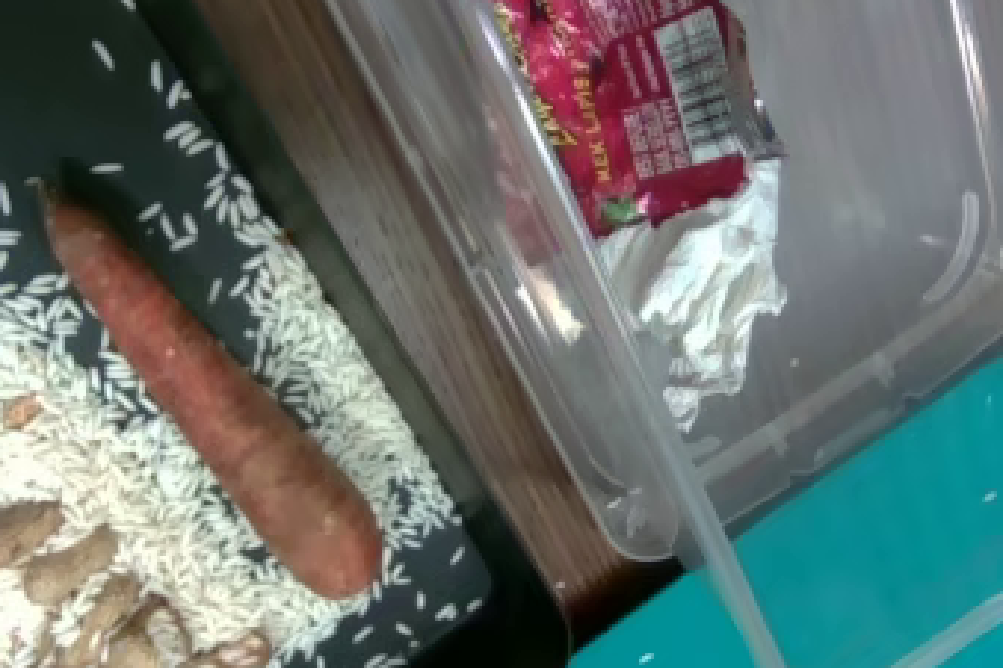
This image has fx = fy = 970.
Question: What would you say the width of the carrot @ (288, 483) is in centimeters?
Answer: 2.0 cm

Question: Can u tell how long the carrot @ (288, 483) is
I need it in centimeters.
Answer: 11.9 cm

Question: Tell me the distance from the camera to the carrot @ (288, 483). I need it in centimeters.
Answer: 24.4 cm

